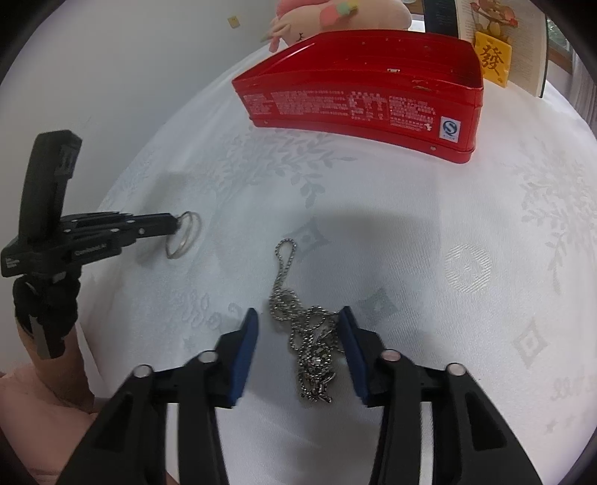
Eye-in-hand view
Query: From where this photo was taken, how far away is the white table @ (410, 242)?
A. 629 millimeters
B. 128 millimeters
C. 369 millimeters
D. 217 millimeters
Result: B. 128 millimeters
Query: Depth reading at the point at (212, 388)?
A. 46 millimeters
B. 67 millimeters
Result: B. 67 millimeters
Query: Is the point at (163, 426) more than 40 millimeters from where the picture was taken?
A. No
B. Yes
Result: B. Yes
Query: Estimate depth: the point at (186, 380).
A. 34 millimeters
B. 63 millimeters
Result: B. 63 millimeters
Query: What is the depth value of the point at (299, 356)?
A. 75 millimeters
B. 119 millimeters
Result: B. 119 millimeters
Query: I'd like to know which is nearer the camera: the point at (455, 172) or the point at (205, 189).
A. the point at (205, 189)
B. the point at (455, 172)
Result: B. the point at (455, 172)
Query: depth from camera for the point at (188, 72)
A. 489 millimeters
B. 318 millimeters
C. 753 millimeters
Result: A. 489 millimeters
